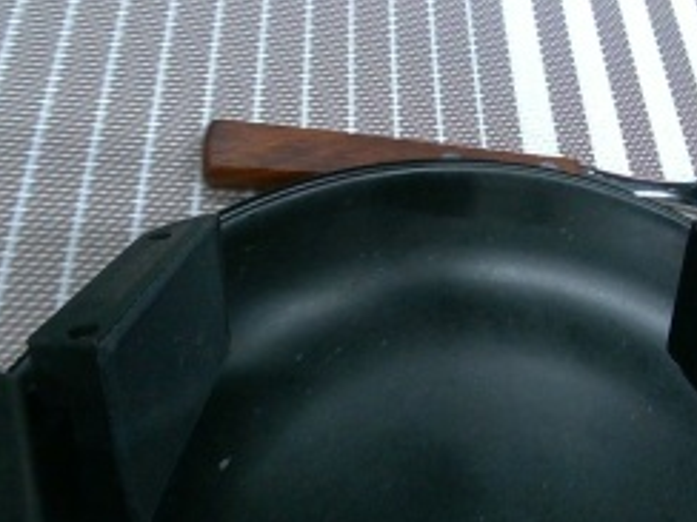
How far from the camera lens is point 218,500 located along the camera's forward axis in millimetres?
102

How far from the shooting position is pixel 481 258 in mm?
136

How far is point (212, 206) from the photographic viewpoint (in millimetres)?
156

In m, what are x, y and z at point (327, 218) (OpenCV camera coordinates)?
(-0.004, -0.008, 0.116)

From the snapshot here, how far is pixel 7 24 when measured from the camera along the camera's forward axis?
0.169 metres

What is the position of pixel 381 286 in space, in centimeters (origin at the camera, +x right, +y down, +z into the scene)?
(0.7, 0.5, 12.9)

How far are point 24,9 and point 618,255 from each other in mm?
167

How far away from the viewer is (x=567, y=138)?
0.596ft

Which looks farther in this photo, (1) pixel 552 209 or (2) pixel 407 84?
(2) pixel 407 84

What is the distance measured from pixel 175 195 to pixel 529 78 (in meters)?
0.113

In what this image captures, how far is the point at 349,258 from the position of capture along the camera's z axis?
0.408ft

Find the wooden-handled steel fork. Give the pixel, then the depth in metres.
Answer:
[358, 149], 0.156 metres

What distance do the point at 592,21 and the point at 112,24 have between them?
0.502 feet

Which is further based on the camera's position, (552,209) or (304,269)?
(552,209)

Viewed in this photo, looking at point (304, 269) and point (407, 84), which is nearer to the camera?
point (304, 269)

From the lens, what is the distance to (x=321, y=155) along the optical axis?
0.505 ft

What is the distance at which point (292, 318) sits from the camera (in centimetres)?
12.0

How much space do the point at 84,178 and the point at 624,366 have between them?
135 mm
